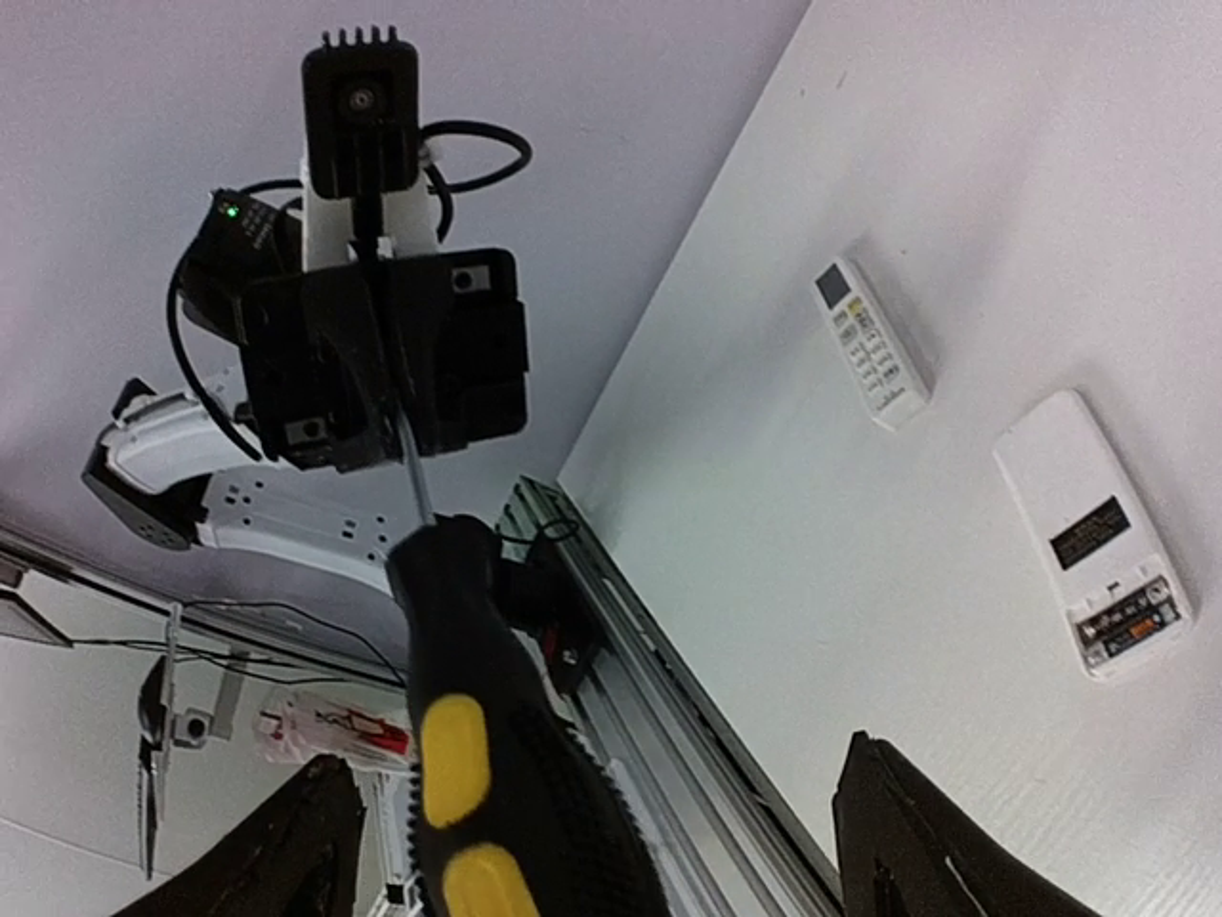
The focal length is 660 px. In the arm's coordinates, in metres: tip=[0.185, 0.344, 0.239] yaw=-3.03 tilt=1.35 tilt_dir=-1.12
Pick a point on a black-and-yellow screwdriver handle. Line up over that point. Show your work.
Black-and-yellow screwdriver handle: at (527, 831)
Where the gripper would land: (1081, 793)
Gap right in the image ≈ 0.027 m, after correcting for the viewing angle (in raw pixels, the point is left of the landing spot)
Gap up in the image ≈ -0.012 m
Image right, in the arm's axes = (cos(yaw), sin(yaw)) = (cos(-3.03), sin(-3.03)) = (-0.994, -0.111)
Image up, in the arm's axes = (-sin(yaw), cos(yaw)) = (0.111, -0.994)
Move = gap right * image right + gap up * image up = 0.027 * (-0.994, -0.111) + (-0.012) * (0.111, -0.994) = (-0.028, 0.009) m
Goal = tip + move = (0.185, 0.344) + (-0.028, 0.009) = (0.157, 0.353) m
Length of the move = sqrt((-0.028)^2 + 0.009^2) = 0.029 m
Lined up to begin with (within 0.02 m)? 0.029 >= 0.02, so no
